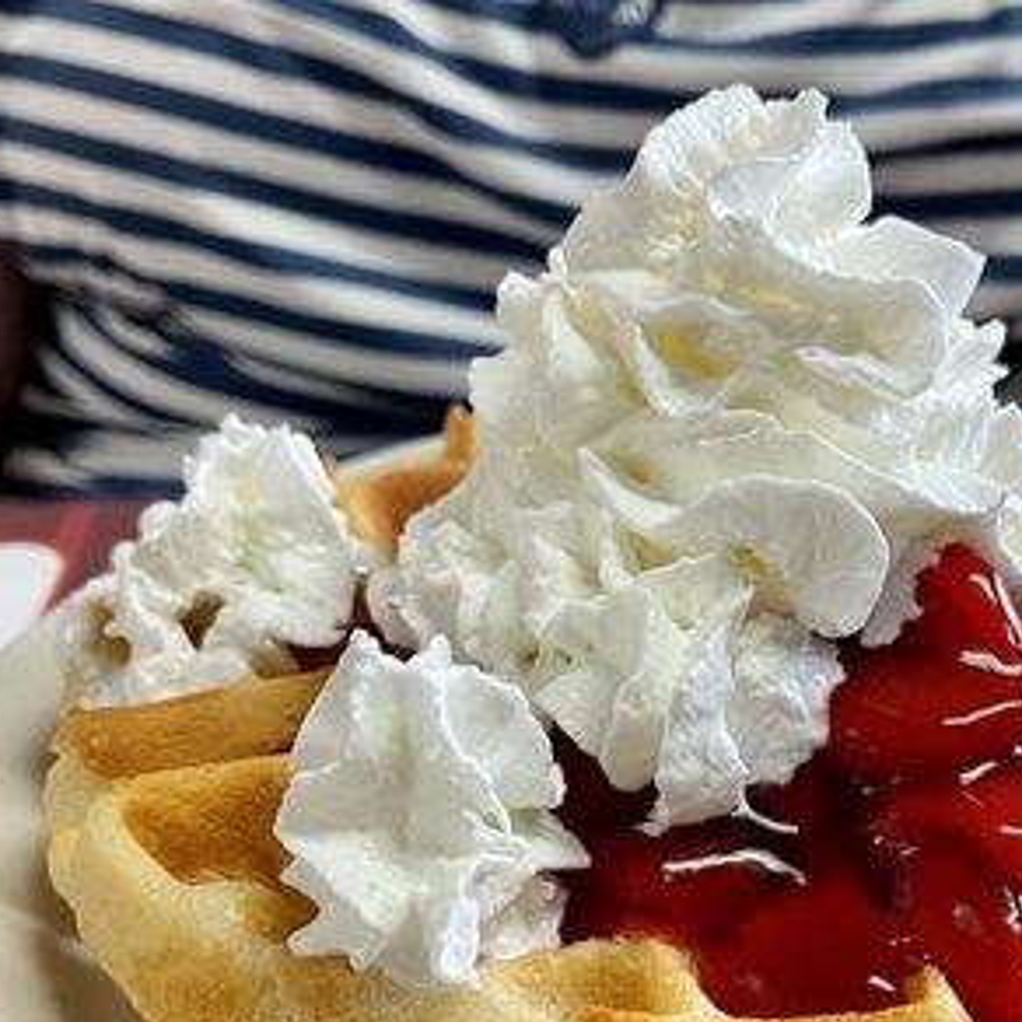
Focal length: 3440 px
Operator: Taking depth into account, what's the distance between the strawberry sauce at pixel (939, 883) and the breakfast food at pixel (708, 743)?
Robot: approximately 4 centimeters
